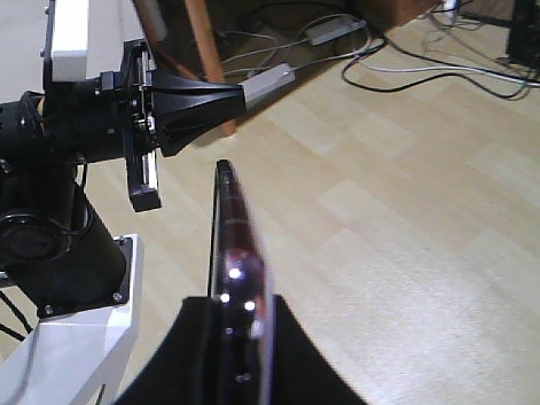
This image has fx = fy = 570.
1. Find which of the spot at x=487, y=312 and the spot at x=166, y=232 lies farther from the camera.
the spot at x=166, y=232
2. The spot at x=487, y=312 and the spot at x=412, y=232: distance?
About 0.26 meters.
3. Which of these is closer to the viewer: the spot at x=412, y=232 or the spot at x=307, y=114?
That would be the spot at x=412, y=232.
4. Work out how far the spot at x=240, y=147 is from the camera's viewpoint.
The spot at x=240, y=147 sits about 1.75 meters away.
